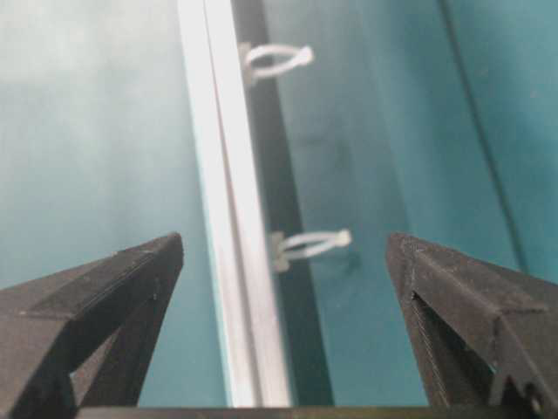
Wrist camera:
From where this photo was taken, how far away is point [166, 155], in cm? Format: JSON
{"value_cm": 39.1}
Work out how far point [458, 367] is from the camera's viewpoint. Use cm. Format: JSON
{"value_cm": 12.0}
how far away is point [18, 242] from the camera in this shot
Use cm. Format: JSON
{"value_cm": 37.8}
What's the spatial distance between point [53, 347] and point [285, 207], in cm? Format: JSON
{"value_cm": 28.8}
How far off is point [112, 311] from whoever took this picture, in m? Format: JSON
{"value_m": 0.114}
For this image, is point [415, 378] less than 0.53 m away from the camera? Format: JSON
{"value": true}
